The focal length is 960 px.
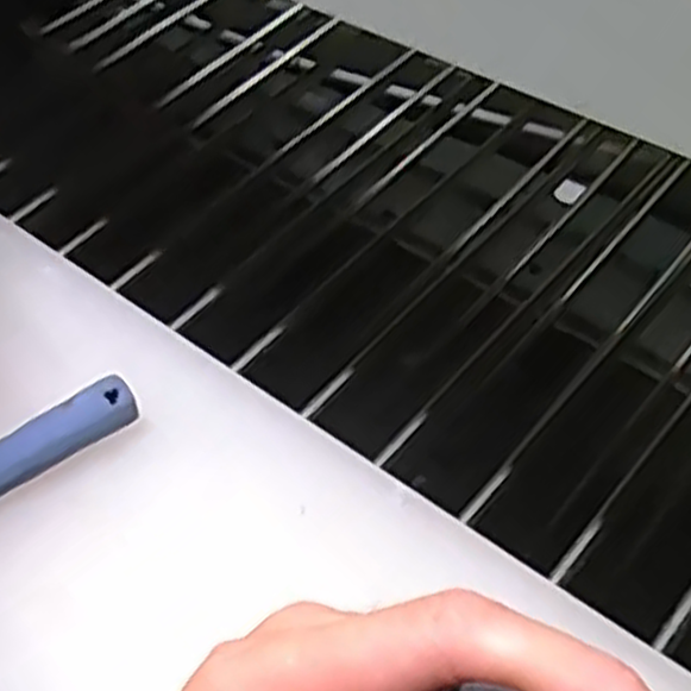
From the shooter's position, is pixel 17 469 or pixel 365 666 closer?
pixel 365 666

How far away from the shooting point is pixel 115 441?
54.6 centimetres

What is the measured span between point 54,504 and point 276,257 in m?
0.267

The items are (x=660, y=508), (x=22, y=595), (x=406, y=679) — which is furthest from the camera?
(x=660, y=508)

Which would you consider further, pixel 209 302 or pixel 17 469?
pixel 209 302

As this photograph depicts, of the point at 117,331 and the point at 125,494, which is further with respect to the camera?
the point at 117,331

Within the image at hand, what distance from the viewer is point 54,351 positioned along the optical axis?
606 millimetres

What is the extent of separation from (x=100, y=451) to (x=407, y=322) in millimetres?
241

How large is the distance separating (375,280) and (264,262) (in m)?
0.084

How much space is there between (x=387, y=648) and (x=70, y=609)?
0.383 meters

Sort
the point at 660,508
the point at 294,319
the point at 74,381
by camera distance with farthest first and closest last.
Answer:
the point at 660,508 > the point at 294,319 > the point at 74,381

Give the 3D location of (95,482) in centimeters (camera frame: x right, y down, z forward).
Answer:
(-14.3, 7.8, 53.8)

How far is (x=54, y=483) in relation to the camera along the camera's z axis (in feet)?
1.753

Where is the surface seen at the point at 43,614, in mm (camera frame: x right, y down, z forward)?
(-165, 146, 509)

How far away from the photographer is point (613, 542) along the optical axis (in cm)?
77.0

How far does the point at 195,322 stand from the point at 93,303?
0.276ft

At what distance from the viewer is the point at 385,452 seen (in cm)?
60.7

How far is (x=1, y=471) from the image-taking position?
524mm

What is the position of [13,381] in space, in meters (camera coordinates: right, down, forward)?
(-0.210, 0.023, 0.598)

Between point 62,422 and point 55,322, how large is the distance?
10.9 cm

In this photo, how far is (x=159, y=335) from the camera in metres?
0.600

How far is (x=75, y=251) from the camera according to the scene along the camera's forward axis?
2.499ft

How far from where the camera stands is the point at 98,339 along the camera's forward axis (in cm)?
59.9
